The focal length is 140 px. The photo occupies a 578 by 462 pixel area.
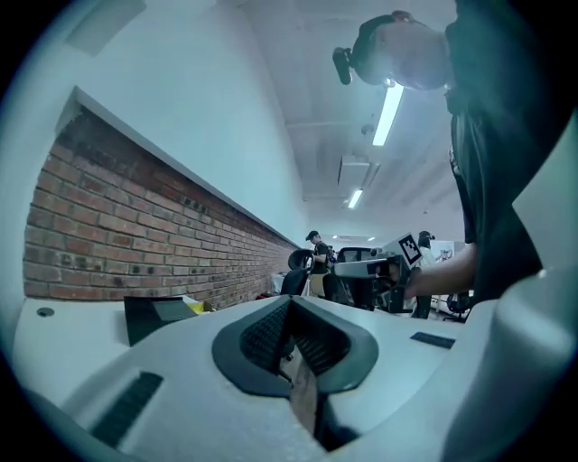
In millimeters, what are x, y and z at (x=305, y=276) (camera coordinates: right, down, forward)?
(123, 367, 987)

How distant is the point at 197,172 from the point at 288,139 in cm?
212.9

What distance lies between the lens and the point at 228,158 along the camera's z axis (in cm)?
82.8

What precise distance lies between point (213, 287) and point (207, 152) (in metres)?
0.938

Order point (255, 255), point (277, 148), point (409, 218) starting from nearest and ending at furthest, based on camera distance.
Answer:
point (255, 255) → point (277, 148) → point (409, 218)

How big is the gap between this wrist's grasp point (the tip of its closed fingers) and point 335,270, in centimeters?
15.6

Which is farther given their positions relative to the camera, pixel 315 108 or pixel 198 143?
pixel 315 108

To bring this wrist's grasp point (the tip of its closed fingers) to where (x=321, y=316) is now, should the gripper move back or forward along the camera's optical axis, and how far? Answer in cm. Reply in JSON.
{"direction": "back", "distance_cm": 3.5}

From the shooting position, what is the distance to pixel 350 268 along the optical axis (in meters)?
0.233

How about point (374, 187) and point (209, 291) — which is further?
point (374, 187)

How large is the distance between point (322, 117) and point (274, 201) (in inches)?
61.33

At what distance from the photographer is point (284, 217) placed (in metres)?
2.210

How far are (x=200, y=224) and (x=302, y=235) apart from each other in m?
3.370

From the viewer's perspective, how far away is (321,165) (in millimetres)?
2980

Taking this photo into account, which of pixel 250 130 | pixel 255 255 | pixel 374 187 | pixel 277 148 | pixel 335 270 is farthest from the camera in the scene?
pixel 374 187

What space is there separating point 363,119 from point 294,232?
8.252ft

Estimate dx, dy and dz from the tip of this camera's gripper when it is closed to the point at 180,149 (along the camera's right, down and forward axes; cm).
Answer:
(-51.6, -42.0, 37.2)

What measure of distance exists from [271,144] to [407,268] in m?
1.766

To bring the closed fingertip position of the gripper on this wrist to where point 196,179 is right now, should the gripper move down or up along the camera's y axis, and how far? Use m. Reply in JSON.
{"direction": "up", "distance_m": 0.326}

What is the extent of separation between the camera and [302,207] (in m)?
3.932

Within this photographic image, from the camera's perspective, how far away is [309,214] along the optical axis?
197.76 inches

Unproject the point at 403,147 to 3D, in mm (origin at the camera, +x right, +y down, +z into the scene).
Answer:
(2290, -1621, 2032)

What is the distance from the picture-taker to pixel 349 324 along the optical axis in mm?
64

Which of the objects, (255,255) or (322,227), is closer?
(255,255)

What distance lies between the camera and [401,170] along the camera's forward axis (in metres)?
2.642

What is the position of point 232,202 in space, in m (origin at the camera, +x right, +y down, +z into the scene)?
(-0.427, -0.191, 0.974)

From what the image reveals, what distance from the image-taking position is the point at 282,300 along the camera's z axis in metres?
0.098
